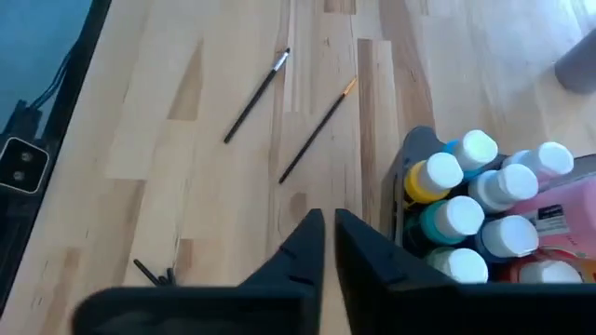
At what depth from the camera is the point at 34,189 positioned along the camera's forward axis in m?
0.279

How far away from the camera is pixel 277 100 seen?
34.4cm

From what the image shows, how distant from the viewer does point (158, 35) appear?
14.43 inches

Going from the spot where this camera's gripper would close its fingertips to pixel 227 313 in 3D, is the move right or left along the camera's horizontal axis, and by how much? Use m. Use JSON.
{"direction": "left", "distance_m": 0.019}

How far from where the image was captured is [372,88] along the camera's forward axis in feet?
1.172

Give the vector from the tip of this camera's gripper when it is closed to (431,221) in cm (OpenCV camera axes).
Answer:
(8.4, 2.2, 11.6)

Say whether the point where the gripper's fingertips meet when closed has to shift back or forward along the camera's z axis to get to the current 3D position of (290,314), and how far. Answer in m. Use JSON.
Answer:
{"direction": "back", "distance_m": 0.074}

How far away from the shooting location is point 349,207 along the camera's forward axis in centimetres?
30.6

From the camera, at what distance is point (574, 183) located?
0.625 feet

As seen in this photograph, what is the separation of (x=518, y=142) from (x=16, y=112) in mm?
518

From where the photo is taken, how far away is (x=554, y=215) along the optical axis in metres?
0.193

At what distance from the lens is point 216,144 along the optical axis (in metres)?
0.321

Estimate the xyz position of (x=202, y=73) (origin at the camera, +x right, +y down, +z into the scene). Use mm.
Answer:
(-119, -109, 351)

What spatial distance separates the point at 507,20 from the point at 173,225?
0.491 metres

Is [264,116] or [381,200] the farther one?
[264,116]

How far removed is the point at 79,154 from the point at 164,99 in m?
0.102

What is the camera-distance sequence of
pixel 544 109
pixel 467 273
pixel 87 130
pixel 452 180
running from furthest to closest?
pixel 544 109
pixel 87 130
pixel 452 180
pixel 467 273

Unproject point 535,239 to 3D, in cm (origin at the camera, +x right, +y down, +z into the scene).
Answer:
(15.3, 4.8, 19.9)

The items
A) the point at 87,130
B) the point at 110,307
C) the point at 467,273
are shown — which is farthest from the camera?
the point at 87,130

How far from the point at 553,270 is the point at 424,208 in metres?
0.089

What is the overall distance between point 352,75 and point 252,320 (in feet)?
1.170

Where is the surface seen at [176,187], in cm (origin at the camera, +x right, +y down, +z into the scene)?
(-12.8, 2.0, 30.2)

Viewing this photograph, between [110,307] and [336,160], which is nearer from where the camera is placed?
[110,307]

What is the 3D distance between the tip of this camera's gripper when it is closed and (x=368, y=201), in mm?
208

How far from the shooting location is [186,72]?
1.151ft

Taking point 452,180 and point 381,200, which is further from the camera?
point 381,200

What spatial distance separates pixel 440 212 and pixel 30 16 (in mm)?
507
